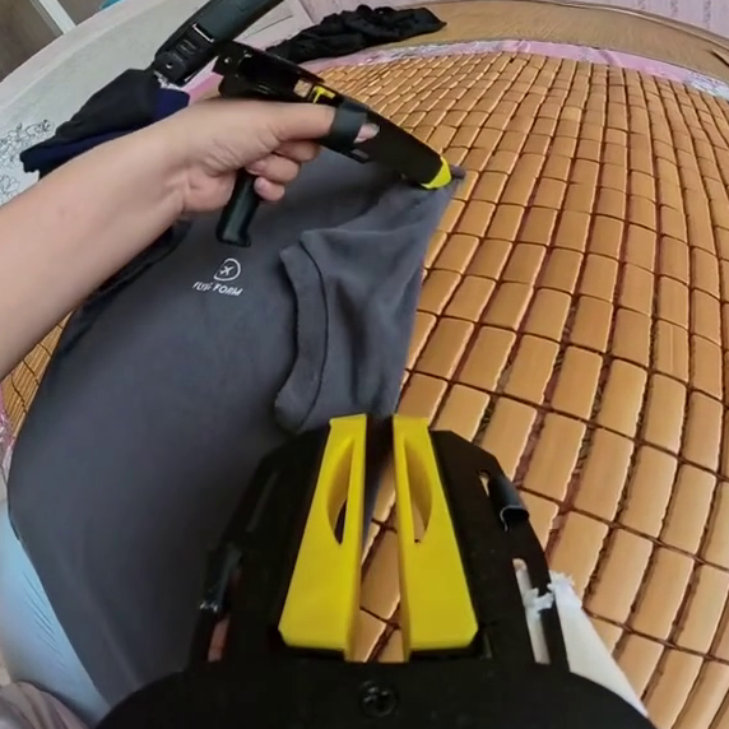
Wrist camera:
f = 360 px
[request] For the surface at [282, 375] and the surface at [79, 384], whose distance to the camera is larger?
[reply] surface at [79, 384]
[request] Quick sanity check: the surface at [549, 357] more than 30 centimetres out from the camera? Return a boolean.
[reply] false
[request] The surface at [212, 473] — depth in centimetres? Number only.
[reply] 19.0
[request] Please tell me the depth of the surface at [427, 365] as seen from the camera. (in centimetres) Number only.
[reply] 18.7
[request] Straight-line distance, the surface at [212, 473] to the surface at [407, 386] in centimetres? Number only.
[reply] 12.2
[request] Estimate, in the real 3D scene, the distance from the surface at [549, 357] to the surface at [207, 245]. (in centimetres) Number only.
[reply] 31.2
